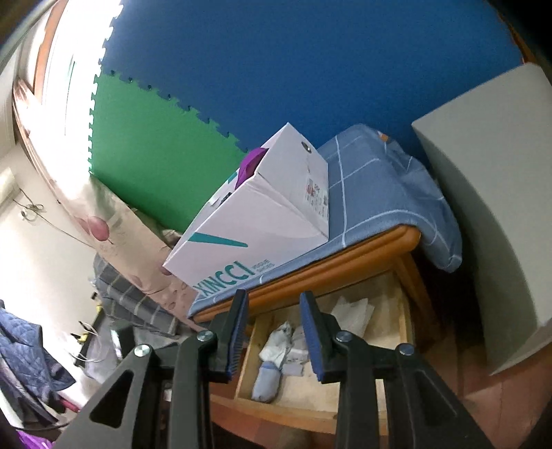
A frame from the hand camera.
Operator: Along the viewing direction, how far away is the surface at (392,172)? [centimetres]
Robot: 23.7 cm
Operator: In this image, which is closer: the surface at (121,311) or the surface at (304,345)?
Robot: The surface at (304,345)
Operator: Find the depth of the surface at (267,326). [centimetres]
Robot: 52.3 cm
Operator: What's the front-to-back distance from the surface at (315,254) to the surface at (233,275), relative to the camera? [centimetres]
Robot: 9.4 cm
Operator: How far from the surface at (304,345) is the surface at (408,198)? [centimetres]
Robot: 35.6 cm
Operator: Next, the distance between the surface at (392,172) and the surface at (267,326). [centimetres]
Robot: 46.0 cm
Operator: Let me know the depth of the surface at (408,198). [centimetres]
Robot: 19.3 cm
